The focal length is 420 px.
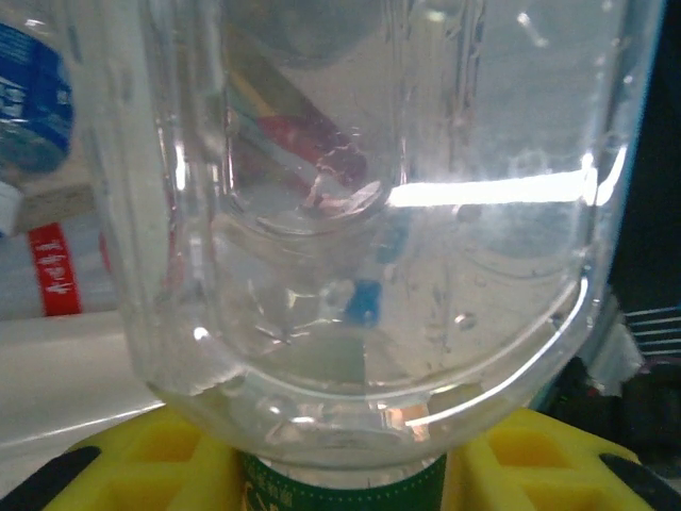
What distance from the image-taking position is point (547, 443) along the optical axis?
0.224ft

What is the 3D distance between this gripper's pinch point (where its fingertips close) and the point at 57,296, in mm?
159

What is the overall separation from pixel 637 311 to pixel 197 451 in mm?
792

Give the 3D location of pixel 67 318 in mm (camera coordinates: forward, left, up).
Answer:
(181, 121, -28)

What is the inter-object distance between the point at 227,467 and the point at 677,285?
2.510 ft

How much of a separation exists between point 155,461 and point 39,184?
224 mm

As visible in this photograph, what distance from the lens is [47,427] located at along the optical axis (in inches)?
7.97

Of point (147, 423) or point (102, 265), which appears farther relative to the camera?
point (102, 265)

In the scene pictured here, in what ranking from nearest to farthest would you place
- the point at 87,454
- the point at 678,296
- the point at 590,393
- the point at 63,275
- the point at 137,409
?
the point at 87,454 < the point at 63,275 < the point at 137,409 < the point at 590,393 < the point at 678,296

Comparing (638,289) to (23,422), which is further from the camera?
(638,289)

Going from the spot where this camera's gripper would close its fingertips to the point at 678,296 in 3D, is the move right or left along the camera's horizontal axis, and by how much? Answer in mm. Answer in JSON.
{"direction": "right", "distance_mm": 513}

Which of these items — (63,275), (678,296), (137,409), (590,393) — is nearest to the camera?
(63,275)

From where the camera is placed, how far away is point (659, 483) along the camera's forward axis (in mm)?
56

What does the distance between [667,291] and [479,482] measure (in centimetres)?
74.8

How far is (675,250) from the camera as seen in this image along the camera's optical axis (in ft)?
1.992

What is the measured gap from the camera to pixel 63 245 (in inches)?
7.36

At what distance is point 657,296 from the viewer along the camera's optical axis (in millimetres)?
643

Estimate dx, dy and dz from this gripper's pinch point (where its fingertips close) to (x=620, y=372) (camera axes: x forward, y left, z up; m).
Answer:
(0.531, -0.426, -0.144)

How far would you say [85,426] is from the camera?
0.695 ft

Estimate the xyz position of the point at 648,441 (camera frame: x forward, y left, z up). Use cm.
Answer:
(37.4, -28.1, -17.0)

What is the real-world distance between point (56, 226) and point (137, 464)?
0.571 feet

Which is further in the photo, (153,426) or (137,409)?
(137,409)

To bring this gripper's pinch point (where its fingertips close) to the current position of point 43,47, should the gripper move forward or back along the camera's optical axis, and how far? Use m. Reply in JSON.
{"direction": "forward", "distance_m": 0.098}

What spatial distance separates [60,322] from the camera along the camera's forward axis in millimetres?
179

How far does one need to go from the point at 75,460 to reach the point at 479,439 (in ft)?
0.204

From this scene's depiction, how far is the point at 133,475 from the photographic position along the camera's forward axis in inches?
2.29

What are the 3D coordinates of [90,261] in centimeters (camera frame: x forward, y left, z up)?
(18.9, 11.5, -0.3)
